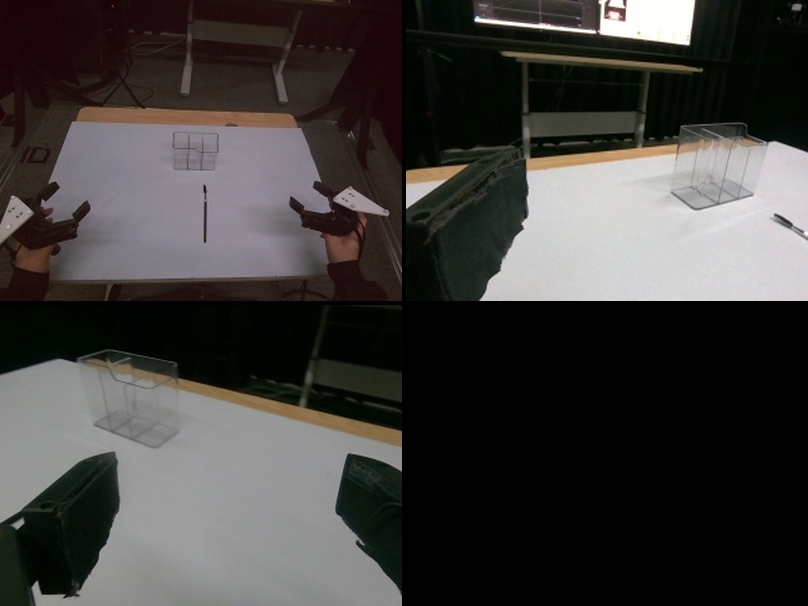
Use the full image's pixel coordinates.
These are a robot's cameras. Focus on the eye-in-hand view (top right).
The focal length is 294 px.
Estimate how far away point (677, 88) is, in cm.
261.7
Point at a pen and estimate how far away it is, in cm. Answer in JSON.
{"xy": [804, 235], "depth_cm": 36.5}
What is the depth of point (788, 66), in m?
1.46
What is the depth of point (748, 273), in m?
0.29
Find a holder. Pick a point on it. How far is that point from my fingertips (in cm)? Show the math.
Where the fingertips would meet: pixel (668, 156), depth ~ 11.2 cm
Holder: pixel (717, 165), depth ~ 38.4 cm
Ahead = object depth - fingertip depth = 38.4 - 11.2 = 27.2 cm
Right of the fingertips ~ 8.8 cm
Down from the fingertips ~ 1.6 cm
Total distance = sqrt(ahead**2 + right**2 + down**2) = sqrt(27.2**2 + 8.8**2 + 1.6**2) = 28.6 cm
